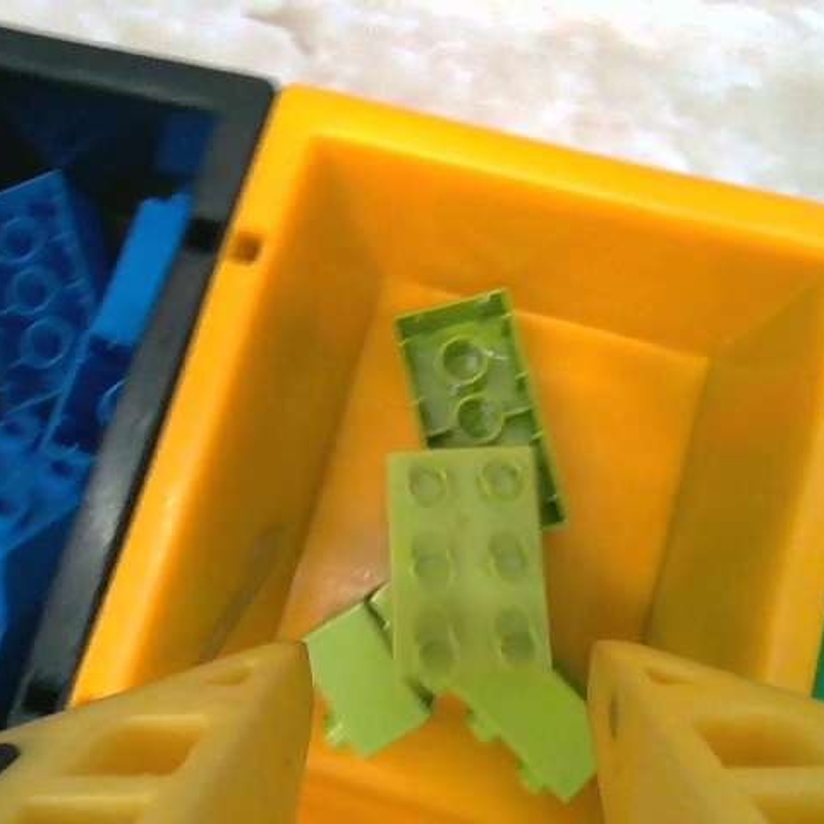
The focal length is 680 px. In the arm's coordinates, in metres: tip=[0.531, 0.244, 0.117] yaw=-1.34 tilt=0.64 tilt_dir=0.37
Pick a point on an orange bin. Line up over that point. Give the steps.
Orange bin: pixel (582, 225)
Where the gripper would land: (473, 628)
Gap right in the picture ~ 0.024 m
Gap up in the picture ~ 0.080 m
Picture right, in the arm's axes = (cos(yaw), sin(yaw)) = (cos(-1.34), sin(-1.34)) = (0.229, -0.973)
Picture up, in the arm's axes = (-sin(yaw), cos(yaw)) = (0.973, 0.229)
Move = gap right * picture right + gap up * picture up = 0.024 * (0.229, -0.973) + 0.080 * (0.973, 0.229) = (0.083, -0.005) m
Target = tip + move = (0.531, 0.244) + (0.083, -0.005) = (0.614, 0.239) m
Distance to move = sqrt(0.083**2 + (-0.005)**2) = 0.083 m
Lined up to begin with (within 0.02 m)? 0.083 >= 0.02, so no
